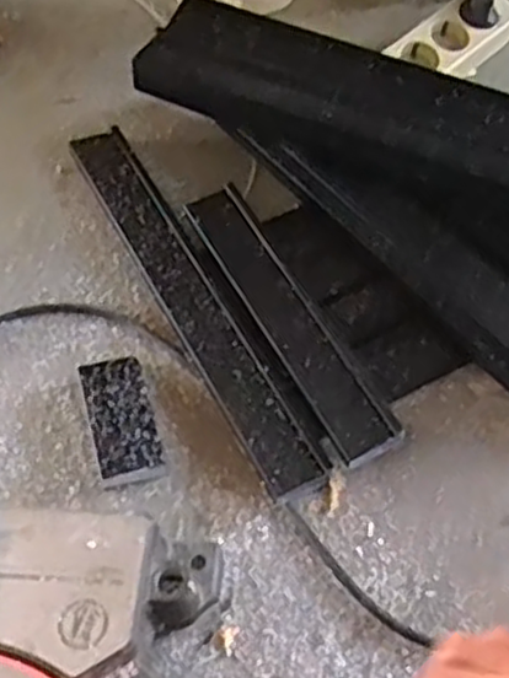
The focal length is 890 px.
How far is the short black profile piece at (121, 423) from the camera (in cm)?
65.3
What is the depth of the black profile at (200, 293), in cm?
71.1
